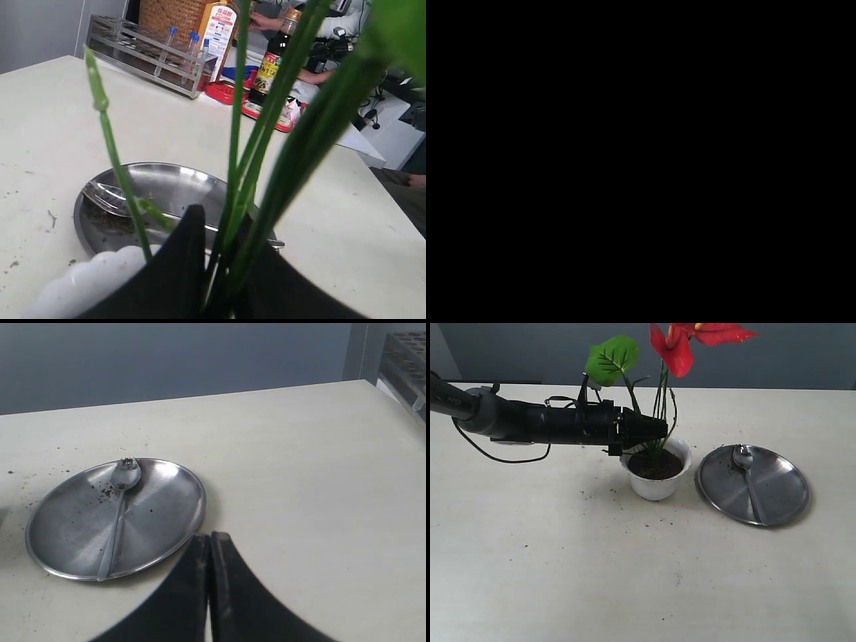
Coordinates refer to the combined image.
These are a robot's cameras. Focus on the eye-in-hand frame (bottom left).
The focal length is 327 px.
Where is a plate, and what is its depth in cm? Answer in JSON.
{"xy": [166, 502], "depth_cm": 41.0}
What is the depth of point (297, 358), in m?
0.851
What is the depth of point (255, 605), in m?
0.072
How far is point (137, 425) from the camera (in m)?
0.598
